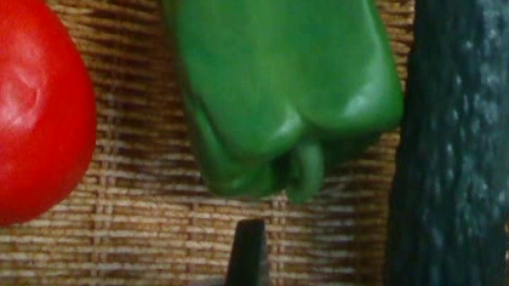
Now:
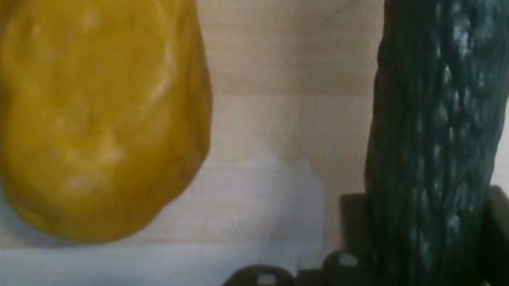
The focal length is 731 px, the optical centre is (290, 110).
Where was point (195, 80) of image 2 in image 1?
out of view
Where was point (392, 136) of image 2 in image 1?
moved
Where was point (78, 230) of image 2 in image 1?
out of view
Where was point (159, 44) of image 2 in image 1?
out of view
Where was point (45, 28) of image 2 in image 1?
out of view
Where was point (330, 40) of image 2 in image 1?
out of view
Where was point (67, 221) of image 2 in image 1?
out of view
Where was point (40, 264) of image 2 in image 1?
out of view
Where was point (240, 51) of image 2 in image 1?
out of view
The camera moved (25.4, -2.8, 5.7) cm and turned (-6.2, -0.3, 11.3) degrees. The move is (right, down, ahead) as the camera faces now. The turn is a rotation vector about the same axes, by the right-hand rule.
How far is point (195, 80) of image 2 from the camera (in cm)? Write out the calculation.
Same point in image 1: out of view, so can't triangulate
Depth by eye ≈ 20.4 cm
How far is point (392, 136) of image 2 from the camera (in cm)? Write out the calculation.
Same point in image 1: it moved, so can't triangulate
Depth by eye ≈ 16.1 cm
